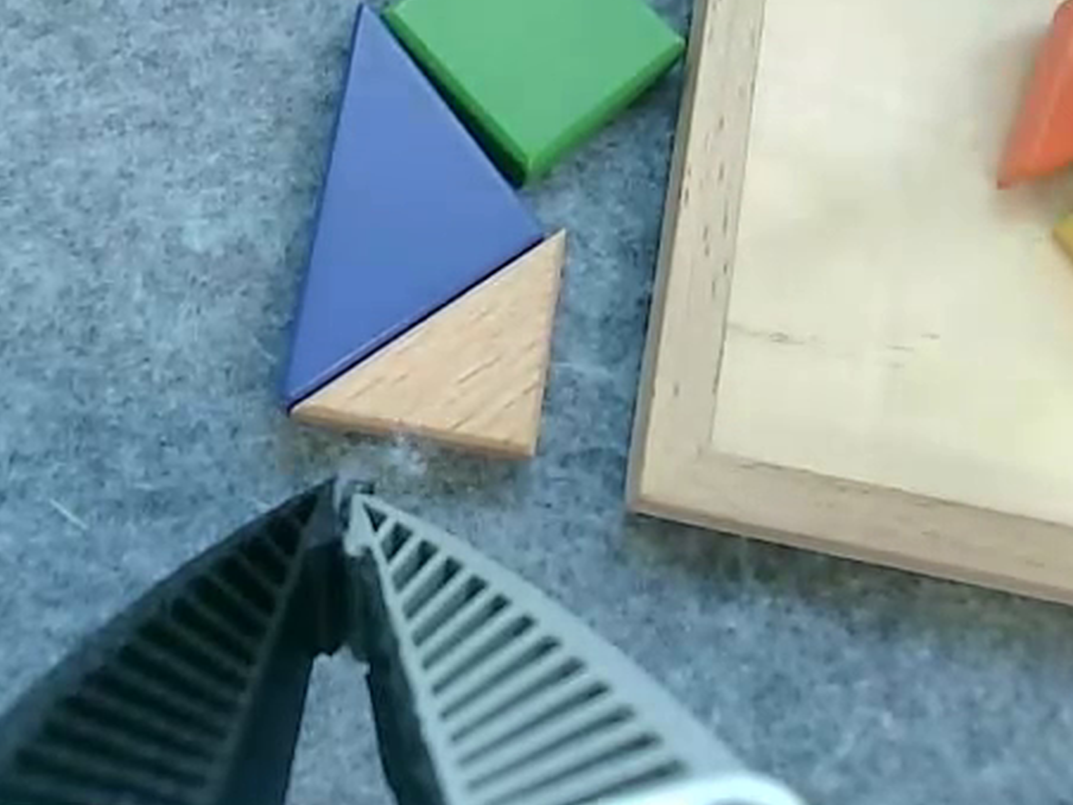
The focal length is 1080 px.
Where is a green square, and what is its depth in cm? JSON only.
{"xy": [532, 32], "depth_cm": 16.1}
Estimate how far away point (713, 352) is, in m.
0.15
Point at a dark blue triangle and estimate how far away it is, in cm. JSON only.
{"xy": [397, 210], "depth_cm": 15.2}
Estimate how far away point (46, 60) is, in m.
0.16
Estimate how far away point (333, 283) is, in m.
0.15
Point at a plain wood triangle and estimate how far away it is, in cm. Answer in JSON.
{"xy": [456, 374], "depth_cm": 14.6}
